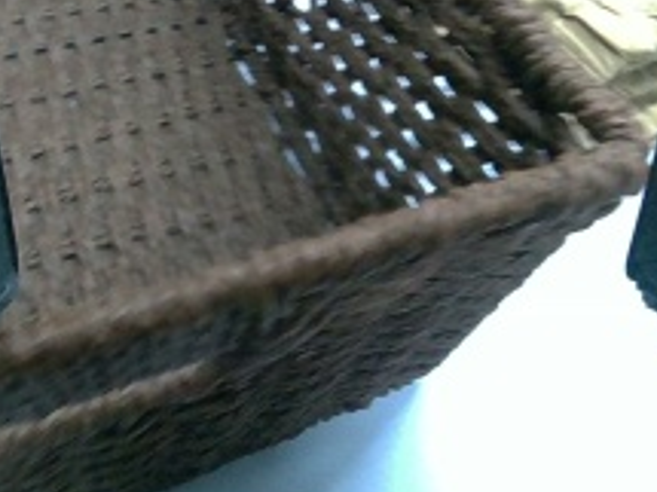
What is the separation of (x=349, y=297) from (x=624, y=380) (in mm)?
167

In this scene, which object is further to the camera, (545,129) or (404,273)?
(545,129)

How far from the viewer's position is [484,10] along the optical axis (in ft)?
0.530

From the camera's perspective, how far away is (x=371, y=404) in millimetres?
222

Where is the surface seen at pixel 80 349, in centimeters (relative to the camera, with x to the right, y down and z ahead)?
(-3.4, 1.4, 8.9)

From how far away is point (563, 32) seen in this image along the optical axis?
1.001 feet

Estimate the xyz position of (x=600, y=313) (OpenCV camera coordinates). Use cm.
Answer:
(10.3, 2.5, 26.3)

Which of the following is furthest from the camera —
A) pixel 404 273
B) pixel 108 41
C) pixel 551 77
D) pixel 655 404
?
pixel 108 41

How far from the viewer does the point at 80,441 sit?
137 millimetres

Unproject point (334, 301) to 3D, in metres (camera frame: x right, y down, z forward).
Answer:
(0.001, 0.010, 0.121)

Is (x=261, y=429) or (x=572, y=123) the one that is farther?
(x=261, y=429)

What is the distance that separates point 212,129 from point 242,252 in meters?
0.059

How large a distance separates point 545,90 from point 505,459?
0.127m

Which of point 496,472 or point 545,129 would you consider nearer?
point 545,129

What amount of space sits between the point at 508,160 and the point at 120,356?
0.111 metres

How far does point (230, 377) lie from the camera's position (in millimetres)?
146

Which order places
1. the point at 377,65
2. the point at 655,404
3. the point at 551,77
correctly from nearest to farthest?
the point at 551,77 → the point at 377,65 → the point at 655,404

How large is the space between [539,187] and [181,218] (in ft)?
0.487

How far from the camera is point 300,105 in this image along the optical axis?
260mm

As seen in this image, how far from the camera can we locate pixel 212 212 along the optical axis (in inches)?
9.60

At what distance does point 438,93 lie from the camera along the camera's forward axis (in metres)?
0.184

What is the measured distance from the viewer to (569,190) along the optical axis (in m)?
0.126

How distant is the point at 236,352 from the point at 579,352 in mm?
167
